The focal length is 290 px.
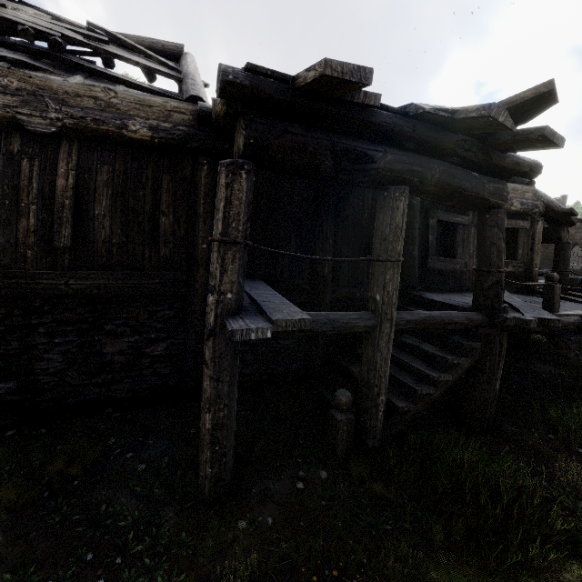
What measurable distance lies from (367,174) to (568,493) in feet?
16.6

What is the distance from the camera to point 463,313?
4.88 m

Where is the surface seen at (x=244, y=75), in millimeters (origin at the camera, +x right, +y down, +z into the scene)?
(-476, -2195, 2957)

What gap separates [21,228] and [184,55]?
6.82 meters

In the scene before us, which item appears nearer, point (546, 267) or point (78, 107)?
point (78, 107)

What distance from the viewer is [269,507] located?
3.56 m

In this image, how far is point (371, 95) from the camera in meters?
3.24

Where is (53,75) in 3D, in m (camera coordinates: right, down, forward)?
(-3.83, -3.46, 4.68)

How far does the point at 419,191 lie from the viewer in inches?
169

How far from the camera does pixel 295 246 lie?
234 inches

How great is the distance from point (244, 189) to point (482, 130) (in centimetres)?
308

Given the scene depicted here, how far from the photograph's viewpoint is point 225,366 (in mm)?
3438

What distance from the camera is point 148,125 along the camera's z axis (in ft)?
15.4

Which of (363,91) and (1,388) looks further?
(1,388)

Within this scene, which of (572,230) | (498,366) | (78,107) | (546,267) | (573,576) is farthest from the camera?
(546,267)

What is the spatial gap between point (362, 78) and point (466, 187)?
2818 millimetres

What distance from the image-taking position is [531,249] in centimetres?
871

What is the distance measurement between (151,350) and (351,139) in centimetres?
468

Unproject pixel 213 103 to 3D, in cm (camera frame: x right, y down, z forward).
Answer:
(-113, -273, 423)

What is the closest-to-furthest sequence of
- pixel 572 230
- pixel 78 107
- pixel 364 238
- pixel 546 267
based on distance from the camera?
pixel 78 107 < pixel 364 238 < pixel 572 230 < pixel 546 267

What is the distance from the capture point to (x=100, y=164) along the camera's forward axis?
4.64 m

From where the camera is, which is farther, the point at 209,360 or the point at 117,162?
the point at 117,162

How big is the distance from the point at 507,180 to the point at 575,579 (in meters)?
9.39
